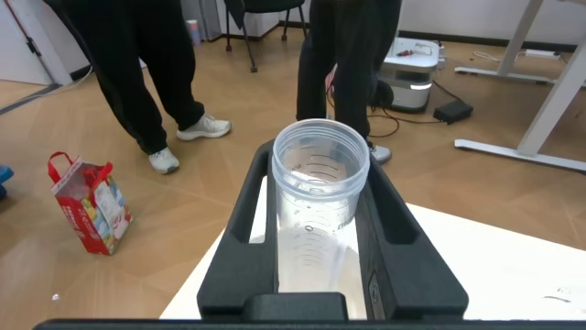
How far do you reckon the spot at pixel (490, 64) is from the spot at pixel (328, 26) (metres)? Just the number.
1.81

How far do you reckon the spot at pixel (53, 137) is from the spot at pixel (530, 174) (metres)? Just the number.
2.45

How far do you reckon the spot at pixel (391, 23) is from the spot at pixel (428, 187) (metres)? Just the number.
0.69

I want the one farther from the camera, the spot at pixel (391, 23) or the spot at pixel (530, 174).
spot at pixel (530, 174)

